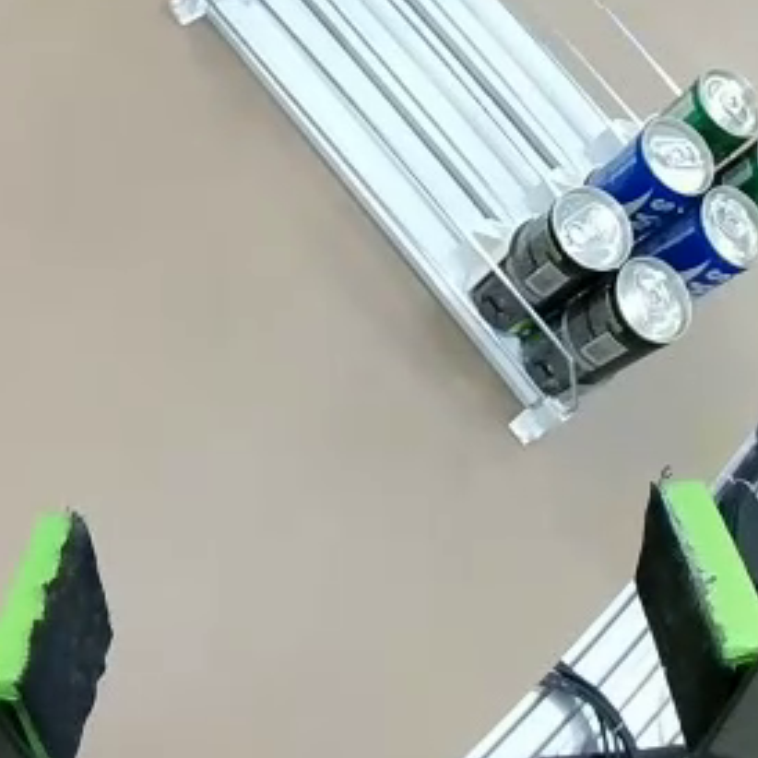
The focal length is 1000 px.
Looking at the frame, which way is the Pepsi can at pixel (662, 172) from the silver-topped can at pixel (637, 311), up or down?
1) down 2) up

2

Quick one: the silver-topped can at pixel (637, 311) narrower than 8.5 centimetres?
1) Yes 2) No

1

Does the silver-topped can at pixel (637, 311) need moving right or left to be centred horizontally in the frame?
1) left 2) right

1

